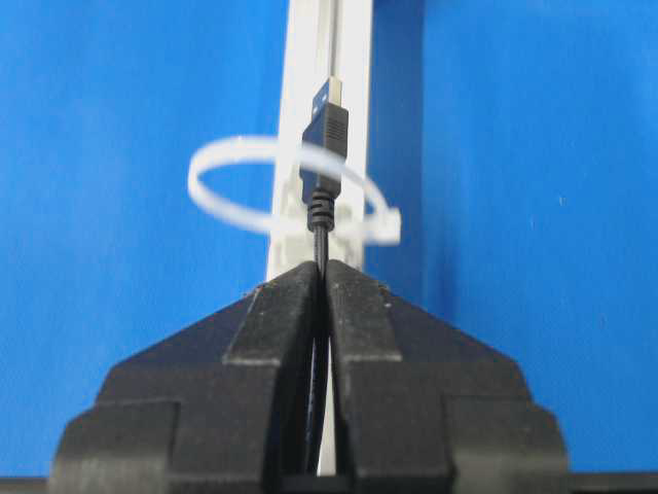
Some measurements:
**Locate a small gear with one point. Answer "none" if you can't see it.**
none

**whether the plug is farther from the viewer than the spot at (78,366)
Return a boolean. Answer "none" if you can't see it.**
false

